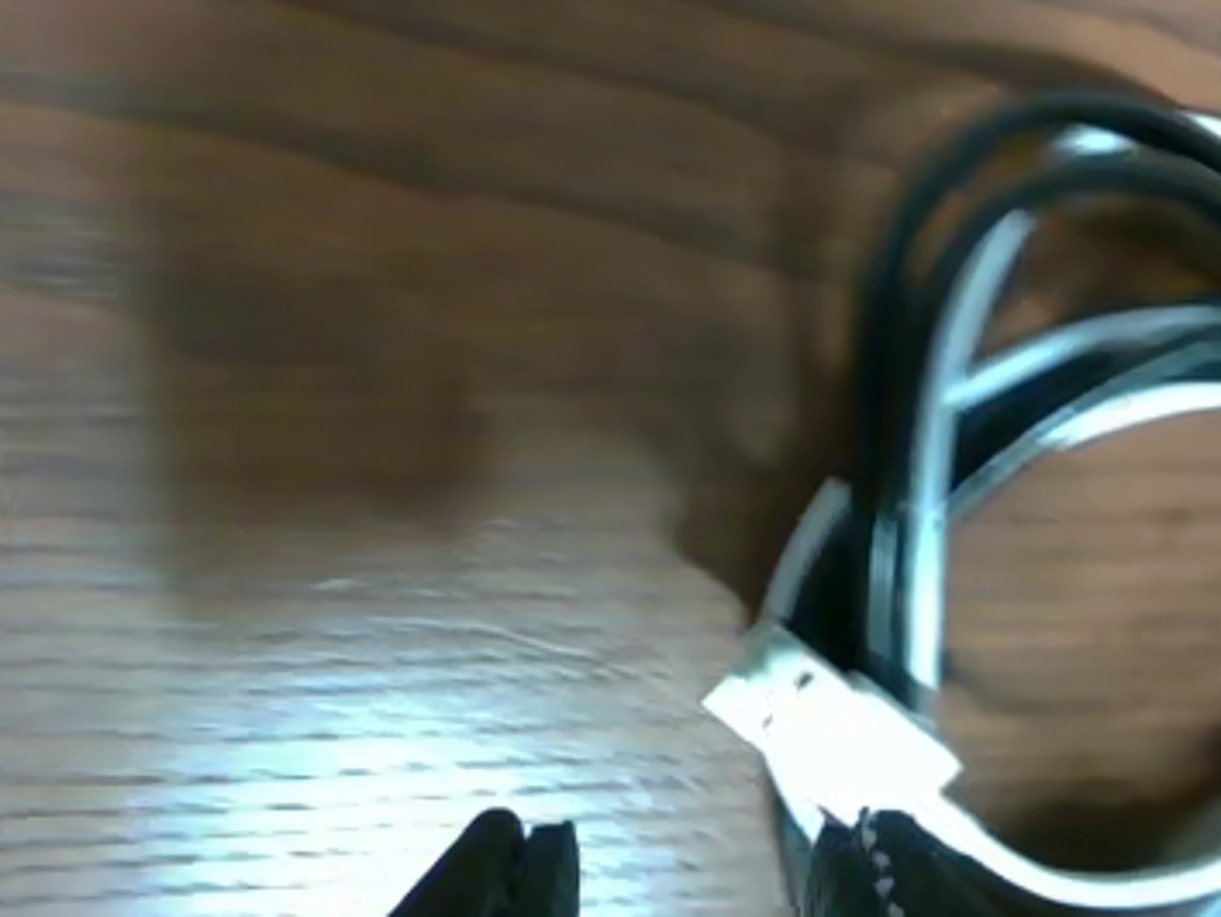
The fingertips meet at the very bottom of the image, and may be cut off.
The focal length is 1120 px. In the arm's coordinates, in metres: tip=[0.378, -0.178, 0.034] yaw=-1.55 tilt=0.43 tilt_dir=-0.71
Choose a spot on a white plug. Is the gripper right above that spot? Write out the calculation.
White plug: pixel (829, 739)
Spot straight below the gripper: (588, 710)
Gap right in the picture ≈ 0.021 m
Gap up in the picture ≈ 0.004 m
Picture right, in the arm's axes = (cos(yaw), sin(yaw)) = (cos(-1.55), sin(-1.55)) = (0.021, -1.000)
Picture up, in the arm's axes = (-sin(yaw), cos(yaw)) = (1.000, 0.021)
Move = gap right · picture right + gap up · picture up = 0.021 · (0.021, -1.000) + 0.004 · (1.000, 0.021) = (0.004, -0.021) m
New position = tip + move = (0.378, -0.178) + (0.004, -0.021) = (0.382, -0.199) m
Length of the move = √(0.004² + (-0.021)²) = 0.021 m
Lined up (within 0.02 m)? 0.021 ≥ 0.02, so no
